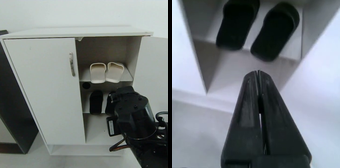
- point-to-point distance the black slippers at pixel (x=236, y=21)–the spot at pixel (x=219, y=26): 58 millimetres
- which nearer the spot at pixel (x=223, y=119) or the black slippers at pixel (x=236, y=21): the black slippers at pixel (x=236, y=21)
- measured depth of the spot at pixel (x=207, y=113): 803 millimetres
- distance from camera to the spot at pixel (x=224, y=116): 807 millimetres
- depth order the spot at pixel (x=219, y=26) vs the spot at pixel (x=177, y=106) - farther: the spot at pixel (x=177, y=106)
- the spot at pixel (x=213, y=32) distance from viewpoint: 502 millimetres
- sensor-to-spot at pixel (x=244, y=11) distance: 501 millimetres
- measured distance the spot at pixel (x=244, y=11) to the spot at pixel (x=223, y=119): 520 millimetres
